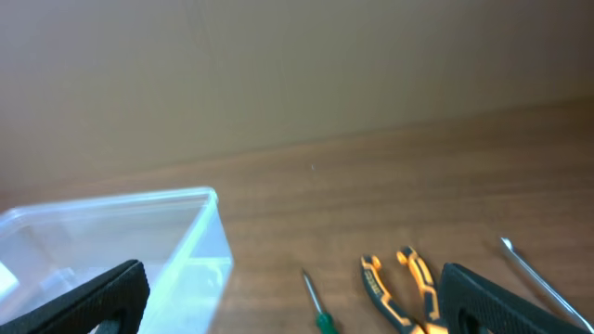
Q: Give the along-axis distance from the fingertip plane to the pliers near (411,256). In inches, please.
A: 6.2 inches.
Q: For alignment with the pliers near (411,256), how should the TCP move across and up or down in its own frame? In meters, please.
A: Right by 0.113 meters / down by 0.130 meters.
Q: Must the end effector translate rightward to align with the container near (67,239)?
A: No.
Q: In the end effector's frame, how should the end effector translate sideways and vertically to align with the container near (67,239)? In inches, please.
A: Left by 12.0 inches / down by 7.3 inches.
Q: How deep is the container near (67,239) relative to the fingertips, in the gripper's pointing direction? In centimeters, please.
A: 24.8 centimeters.
